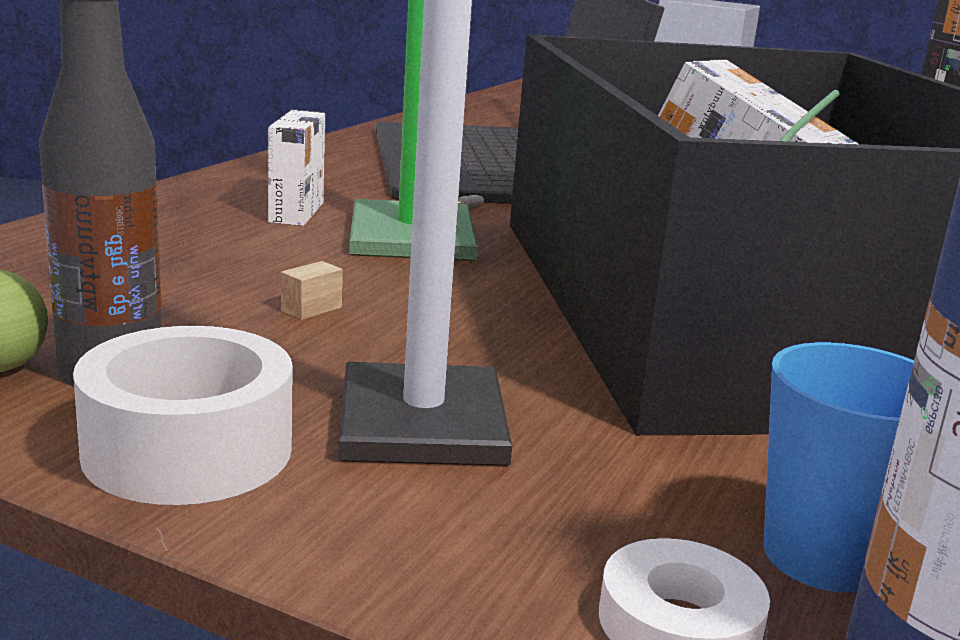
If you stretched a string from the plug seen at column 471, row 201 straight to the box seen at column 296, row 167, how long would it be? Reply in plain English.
Around 18.0 cm.
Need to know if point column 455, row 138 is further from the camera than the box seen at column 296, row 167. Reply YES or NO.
NO
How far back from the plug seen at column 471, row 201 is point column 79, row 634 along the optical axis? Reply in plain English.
About 82.3 cm further away.
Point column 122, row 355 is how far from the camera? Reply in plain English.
Depth: 55.0 cm.
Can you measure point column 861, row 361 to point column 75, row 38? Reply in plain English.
Close to 42.6 cm.
